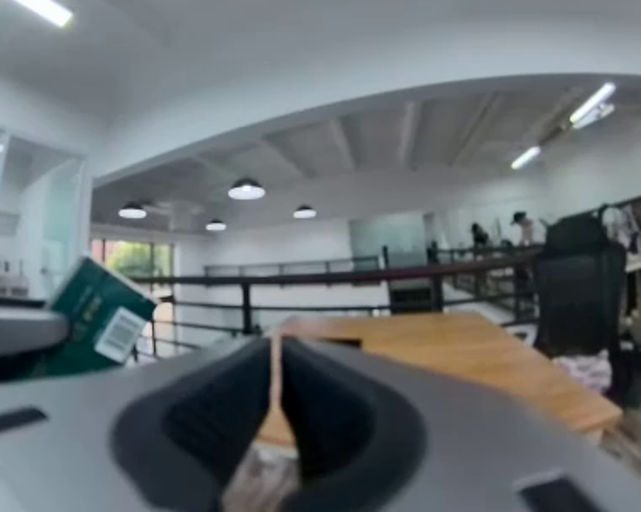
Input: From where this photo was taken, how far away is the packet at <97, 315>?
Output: 6.6 in.
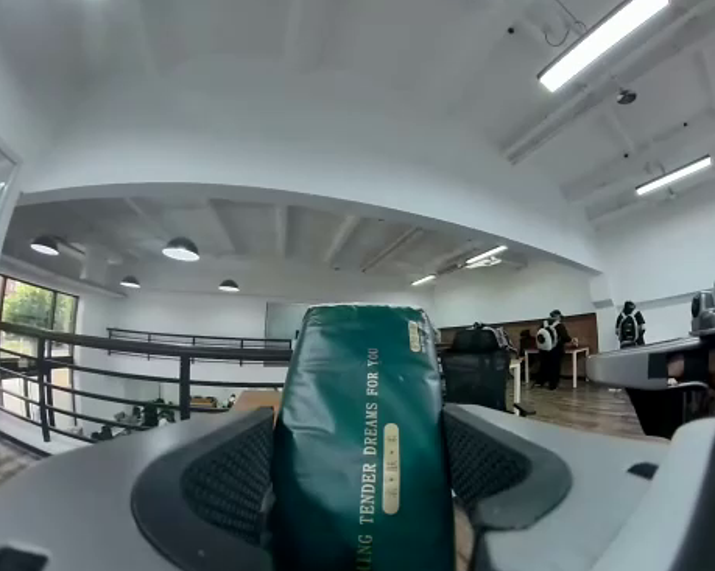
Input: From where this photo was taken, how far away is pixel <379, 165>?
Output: 78.1 in.
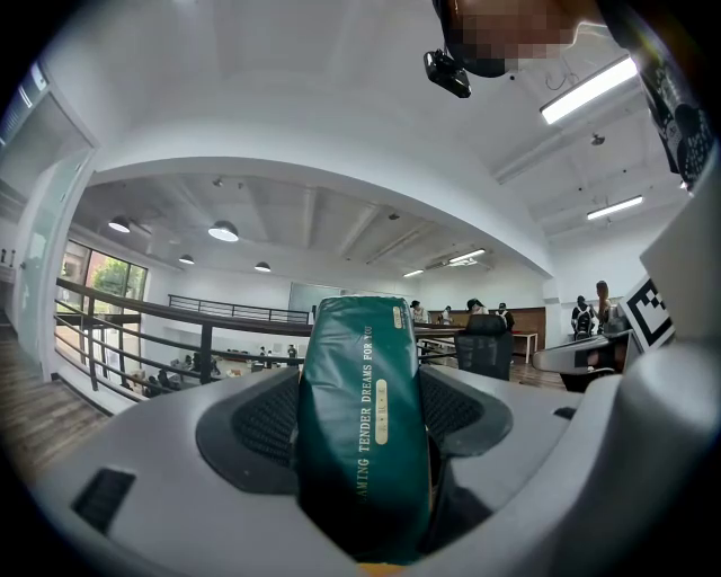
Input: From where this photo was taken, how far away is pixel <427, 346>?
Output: 122.8 in.
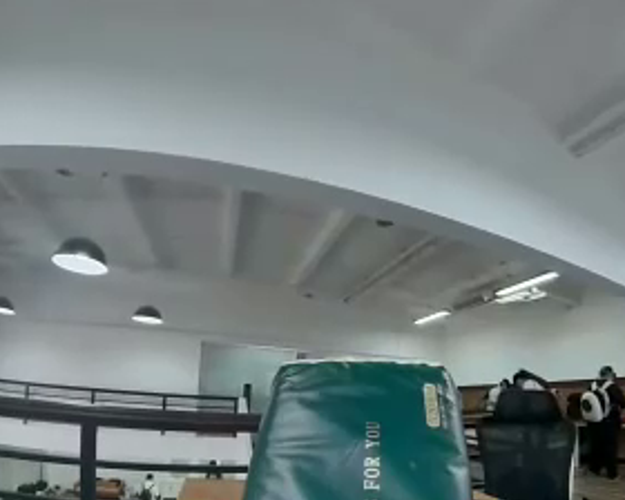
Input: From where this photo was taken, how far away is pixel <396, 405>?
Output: 3.5 in.
